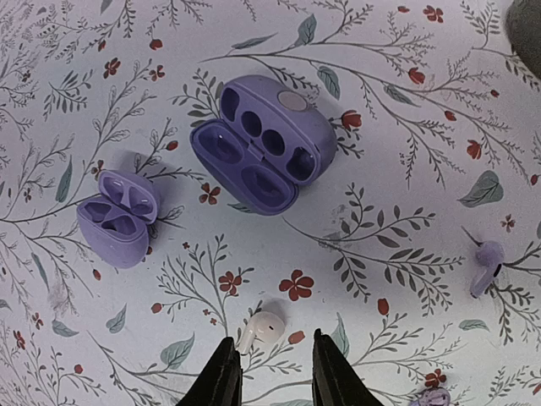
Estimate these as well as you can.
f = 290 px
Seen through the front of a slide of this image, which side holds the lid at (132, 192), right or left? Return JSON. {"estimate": "left"}
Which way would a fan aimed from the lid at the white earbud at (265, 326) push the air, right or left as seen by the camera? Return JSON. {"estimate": "right"}
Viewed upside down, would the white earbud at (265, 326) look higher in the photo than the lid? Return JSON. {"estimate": "yes"}
